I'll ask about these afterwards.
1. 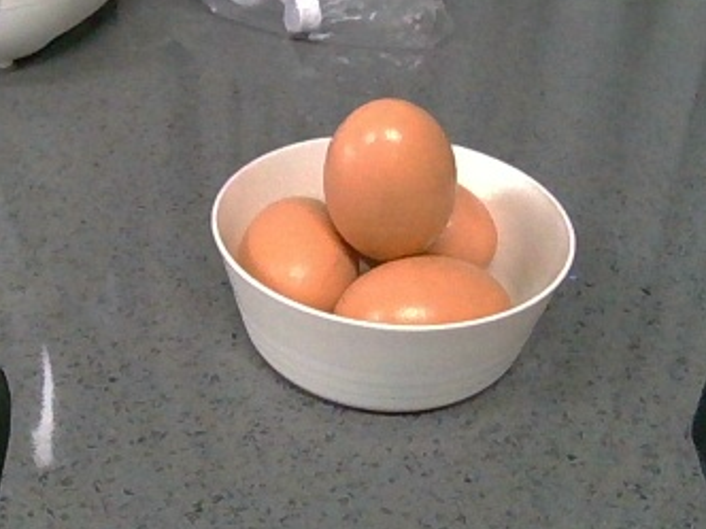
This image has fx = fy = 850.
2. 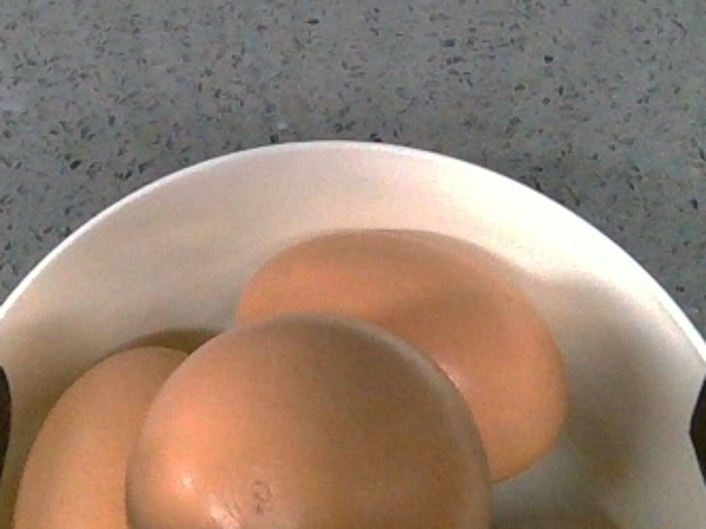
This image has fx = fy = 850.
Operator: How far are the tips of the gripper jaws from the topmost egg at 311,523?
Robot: 2.1 centimetres.
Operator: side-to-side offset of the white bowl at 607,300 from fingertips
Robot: 4.2 centimetres right.
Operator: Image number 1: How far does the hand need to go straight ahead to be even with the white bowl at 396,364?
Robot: 11.0 centimetres.
